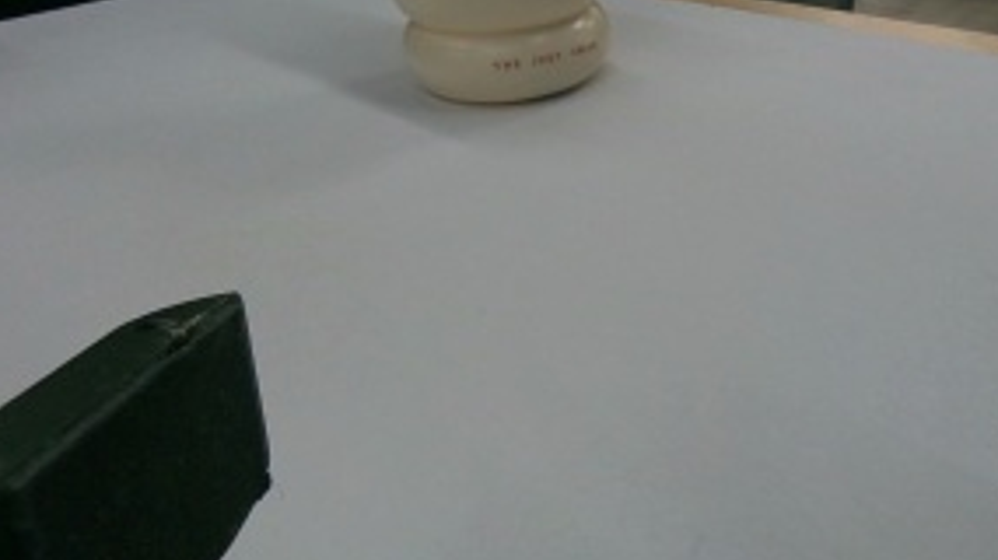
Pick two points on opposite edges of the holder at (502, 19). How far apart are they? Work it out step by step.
Real size: about 9.2 cm
Opposite edges: (400, 8), (600, 8)
Size in the image = 600 - 400 = 200 px
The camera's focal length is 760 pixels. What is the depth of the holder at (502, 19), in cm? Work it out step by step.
Distance from the camera = focal length * real size / size in the image = 760 * 9.2 / 200 = 35.0 cm
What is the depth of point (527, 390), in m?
0.20
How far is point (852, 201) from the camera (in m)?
0.27
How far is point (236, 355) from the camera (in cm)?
8.4
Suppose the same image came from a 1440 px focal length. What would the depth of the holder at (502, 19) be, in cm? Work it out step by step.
Distance from the camera = focal length * real size / size in the image = 1440 * 9.2 / 200 = 66.2 cm
